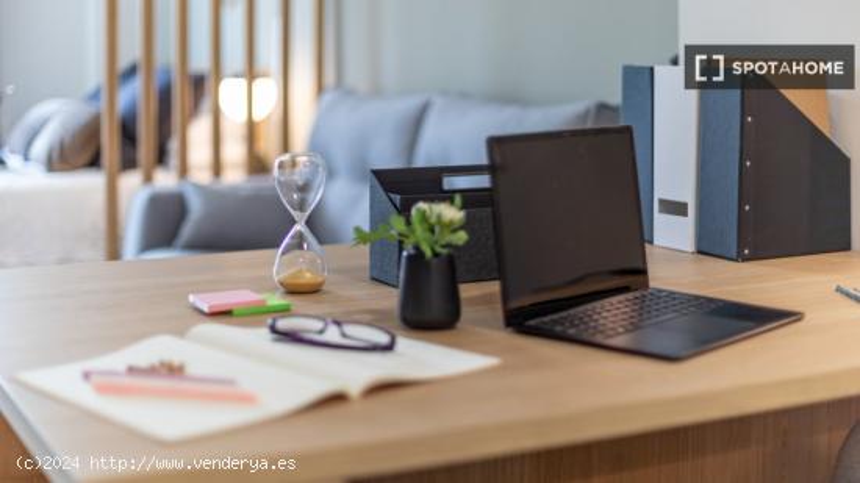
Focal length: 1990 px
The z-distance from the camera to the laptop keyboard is 2.02 m.
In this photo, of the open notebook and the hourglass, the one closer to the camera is the open notebook.
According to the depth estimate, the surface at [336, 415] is 1.70 m from the camera.
